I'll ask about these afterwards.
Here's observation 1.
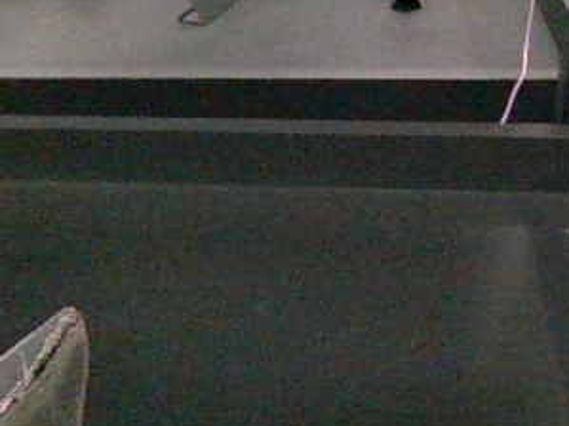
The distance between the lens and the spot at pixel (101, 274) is 0.716m.
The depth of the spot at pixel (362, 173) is 0.795m.
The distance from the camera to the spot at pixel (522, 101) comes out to 0.841m.
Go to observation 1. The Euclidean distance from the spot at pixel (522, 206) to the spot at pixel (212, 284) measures 0.324m.
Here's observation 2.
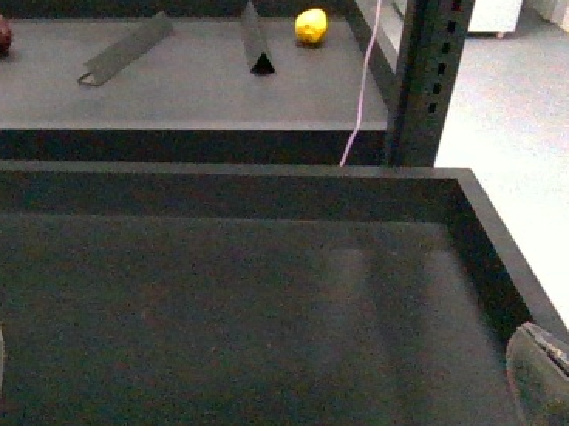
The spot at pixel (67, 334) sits 0.617m from the camera.
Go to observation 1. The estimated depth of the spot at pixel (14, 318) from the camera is 0.677m.
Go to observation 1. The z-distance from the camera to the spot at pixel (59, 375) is 0.092m.
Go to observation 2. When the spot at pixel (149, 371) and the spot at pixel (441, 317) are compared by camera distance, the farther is the spot at pixel (441, 317).
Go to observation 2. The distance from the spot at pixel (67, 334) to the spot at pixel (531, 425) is 0.586m.
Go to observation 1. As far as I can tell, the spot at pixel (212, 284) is 0.698m from the camera.
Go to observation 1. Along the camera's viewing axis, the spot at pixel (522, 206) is 0.766m out.
